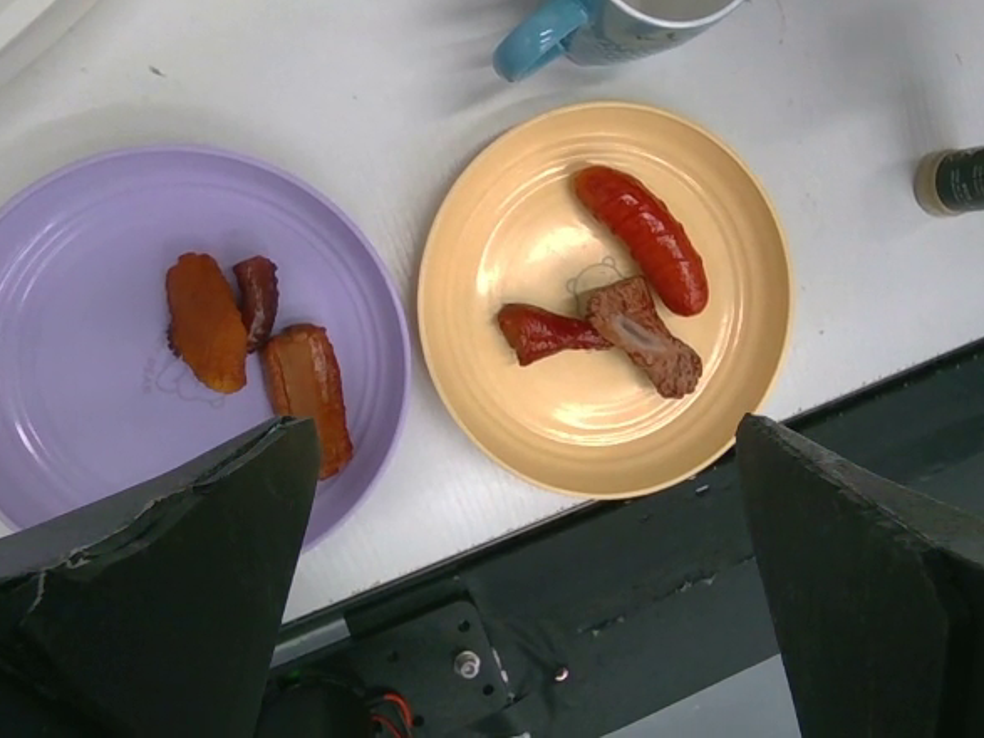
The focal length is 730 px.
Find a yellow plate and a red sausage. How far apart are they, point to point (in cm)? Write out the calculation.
Yellow plate: at (567, 418), depth ≈ 38.4 cm
Red sausage: at (612, 193), depth ≈ 36.1 cm
Difference across the image ≈ 11.5 cm
Depth difference = 38.4 - 36.1 = 2.3 cm
Distance = √(difference across the image² + depth difference²) = √(11.5² + 2.3²) = 11.7 cm
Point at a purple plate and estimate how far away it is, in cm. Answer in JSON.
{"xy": [79, 411], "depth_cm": 33.2}
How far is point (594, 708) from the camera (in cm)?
41.3
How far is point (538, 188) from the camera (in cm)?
37.0
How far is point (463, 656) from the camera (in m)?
0.386
